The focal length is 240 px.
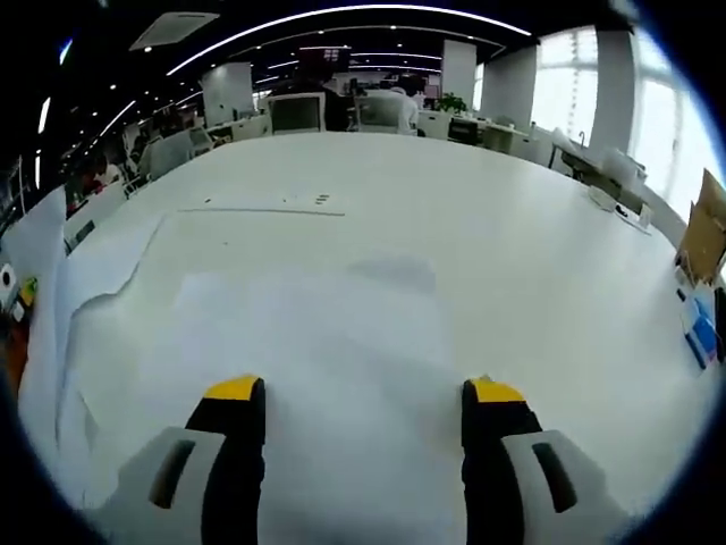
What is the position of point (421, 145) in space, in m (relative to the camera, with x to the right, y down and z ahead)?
(0.157, -0.353, 0.567)

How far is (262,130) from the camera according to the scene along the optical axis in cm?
282.9

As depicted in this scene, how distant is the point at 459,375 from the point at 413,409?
35 mm

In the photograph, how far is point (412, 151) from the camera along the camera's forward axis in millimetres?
504

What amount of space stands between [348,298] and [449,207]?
0.628 ft

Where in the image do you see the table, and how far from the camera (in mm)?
(509, 250), 215 mm

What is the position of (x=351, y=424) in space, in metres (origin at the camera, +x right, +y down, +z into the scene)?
(-0.006, 0.075, 0.104)

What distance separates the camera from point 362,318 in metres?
0.15

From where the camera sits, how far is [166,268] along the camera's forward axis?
19.4 cm

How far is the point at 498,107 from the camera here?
3685 mm

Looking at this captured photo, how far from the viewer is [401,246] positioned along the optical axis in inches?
8.41

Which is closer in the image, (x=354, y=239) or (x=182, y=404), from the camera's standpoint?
(x=182, y=404)

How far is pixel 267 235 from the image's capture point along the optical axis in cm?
23.1

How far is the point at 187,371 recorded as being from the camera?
0.12m

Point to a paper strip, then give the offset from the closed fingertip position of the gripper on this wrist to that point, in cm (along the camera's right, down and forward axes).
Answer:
[268,207], offset (-13.3, -14.3, 15.3)

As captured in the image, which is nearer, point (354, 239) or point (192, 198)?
point (354, 239)

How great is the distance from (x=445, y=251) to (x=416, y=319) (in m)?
0.09

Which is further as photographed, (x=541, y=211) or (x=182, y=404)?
(x=541, y=211)

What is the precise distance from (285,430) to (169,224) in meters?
0.35
